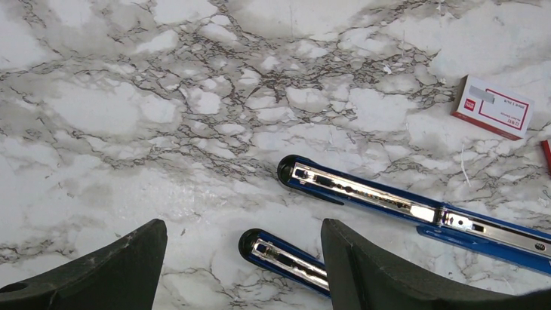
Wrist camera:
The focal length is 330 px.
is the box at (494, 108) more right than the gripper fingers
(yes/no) yes
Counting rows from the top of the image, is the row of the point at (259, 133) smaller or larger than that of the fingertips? The row number is smaller for the point at (259, 133).
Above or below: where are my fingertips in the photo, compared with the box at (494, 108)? The fingertips appear below the box at (494, 108) in the photo.
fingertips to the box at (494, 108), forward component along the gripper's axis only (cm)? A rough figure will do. 16 cm along the approach axis.
